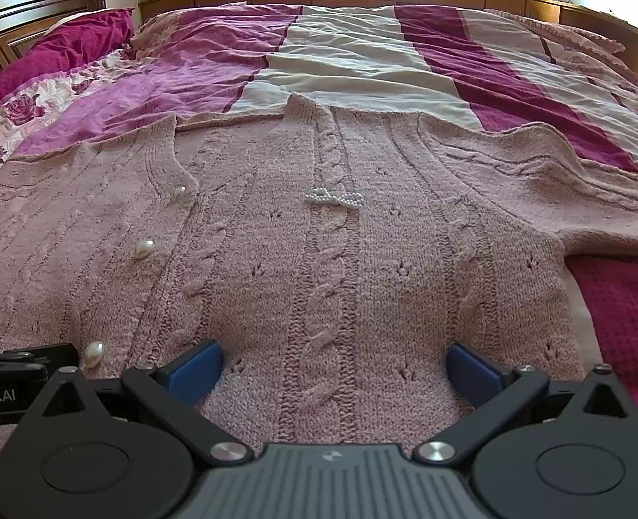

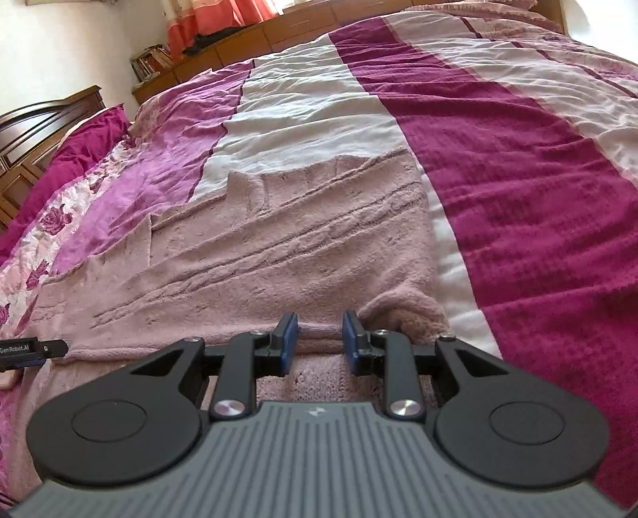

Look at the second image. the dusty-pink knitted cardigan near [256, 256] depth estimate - 22.4 cm.
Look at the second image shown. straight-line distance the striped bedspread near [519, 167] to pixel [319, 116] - 29.3 cm.
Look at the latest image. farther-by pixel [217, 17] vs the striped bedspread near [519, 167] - 154.6 cm.
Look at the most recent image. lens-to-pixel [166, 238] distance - 32.3 cm.
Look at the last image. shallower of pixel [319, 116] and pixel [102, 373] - Pixel [102, 373].
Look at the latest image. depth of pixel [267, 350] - 9.2 cm.
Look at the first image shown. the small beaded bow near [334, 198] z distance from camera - 21.7 cm.
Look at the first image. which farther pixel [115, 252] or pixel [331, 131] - Pixel [331, 131].
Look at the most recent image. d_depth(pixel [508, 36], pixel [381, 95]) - 16.2 cm.
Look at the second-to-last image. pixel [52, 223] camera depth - 23.3 cm.
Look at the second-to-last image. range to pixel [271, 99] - 41.4 cm.
